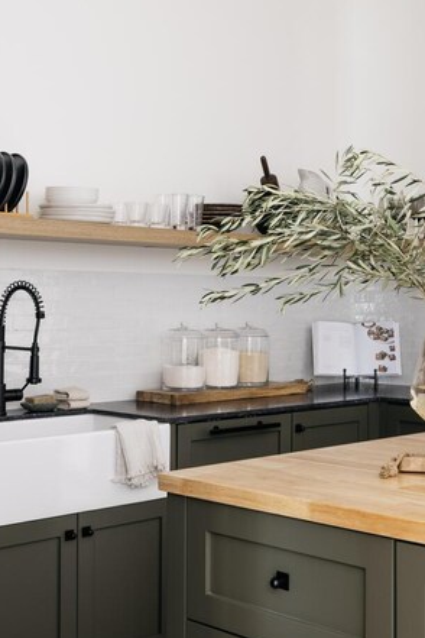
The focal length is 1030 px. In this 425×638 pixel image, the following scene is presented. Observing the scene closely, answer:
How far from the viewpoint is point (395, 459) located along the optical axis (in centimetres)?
248

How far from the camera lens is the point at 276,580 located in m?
2.19

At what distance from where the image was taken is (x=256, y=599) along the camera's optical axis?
2239mm

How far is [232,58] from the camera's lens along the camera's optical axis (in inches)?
203

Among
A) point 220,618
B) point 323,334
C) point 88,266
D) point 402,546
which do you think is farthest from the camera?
point 323,334

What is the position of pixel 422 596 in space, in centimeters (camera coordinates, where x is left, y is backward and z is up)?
(-39, -191, -51)

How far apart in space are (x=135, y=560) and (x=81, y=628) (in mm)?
321

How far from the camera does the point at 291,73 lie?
5459 mm

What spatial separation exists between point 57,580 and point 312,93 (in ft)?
9.99

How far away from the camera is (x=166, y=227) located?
443 cm

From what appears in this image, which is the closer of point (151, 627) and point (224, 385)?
point (151, 627)

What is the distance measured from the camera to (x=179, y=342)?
4.76 m

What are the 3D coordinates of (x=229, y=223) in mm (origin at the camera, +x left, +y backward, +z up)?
(-40, -2413, 224)

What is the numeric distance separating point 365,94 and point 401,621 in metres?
4.27

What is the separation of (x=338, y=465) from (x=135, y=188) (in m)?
2.53

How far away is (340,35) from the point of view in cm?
573

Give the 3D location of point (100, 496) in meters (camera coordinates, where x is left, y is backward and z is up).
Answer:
(0.41, -3.83, -0.65)

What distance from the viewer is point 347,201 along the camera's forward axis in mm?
2169

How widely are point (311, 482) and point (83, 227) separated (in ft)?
6.69

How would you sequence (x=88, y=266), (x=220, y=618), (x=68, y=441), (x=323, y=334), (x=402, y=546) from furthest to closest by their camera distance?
(x=323, y=334), (x=88, y=266), (x=68, y=441), (x=220, y=618), (x=402, y=546)

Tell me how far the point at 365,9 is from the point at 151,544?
11.0ft

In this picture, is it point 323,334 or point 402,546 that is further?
point 323,334
